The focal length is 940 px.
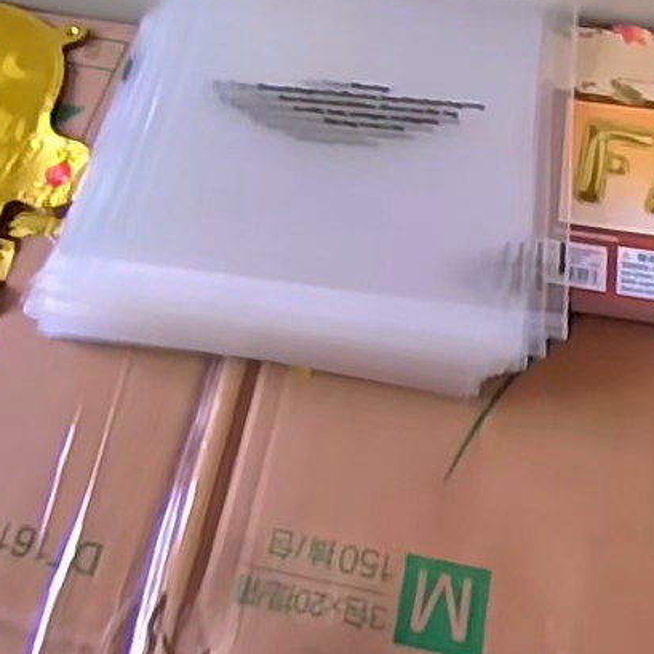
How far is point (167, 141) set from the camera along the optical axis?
18.12 inches

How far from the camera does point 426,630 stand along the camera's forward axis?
0.380 m

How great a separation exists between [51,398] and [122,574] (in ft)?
0.282

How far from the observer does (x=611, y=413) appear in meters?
0.410

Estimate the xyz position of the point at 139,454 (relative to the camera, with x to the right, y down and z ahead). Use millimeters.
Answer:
(-82, 54, 423)

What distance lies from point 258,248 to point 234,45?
0.120 meters

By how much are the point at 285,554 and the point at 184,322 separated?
0.109 m

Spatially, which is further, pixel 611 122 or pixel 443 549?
pixel 611 122

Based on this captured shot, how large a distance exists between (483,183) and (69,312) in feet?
0.649

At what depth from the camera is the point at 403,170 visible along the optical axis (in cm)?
44.7

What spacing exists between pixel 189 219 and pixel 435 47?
0.519 feet

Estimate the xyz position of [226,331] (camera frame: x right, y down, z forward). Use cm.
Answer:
(-4.6, 0.1, 43.1)

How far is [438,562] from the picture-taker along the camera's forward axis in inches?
15.48

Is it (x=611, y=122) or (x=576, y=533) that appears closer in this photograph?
(x=576, y=533)

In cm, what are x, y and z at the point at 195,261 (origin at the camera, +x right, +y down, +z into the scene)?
(-6.1, -3.1, 43.4)

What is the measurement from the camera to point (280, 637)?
1.260ft

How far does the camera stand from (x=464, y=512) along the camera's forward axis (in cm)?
40.0

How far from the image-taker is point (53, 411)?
1.422 feet

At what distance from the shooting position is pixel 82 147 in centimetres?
49.6

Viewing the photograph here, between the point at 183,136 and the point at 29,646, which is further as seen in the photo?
the point at 183,136

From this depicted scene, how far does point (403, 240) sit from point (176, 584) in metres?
0.175
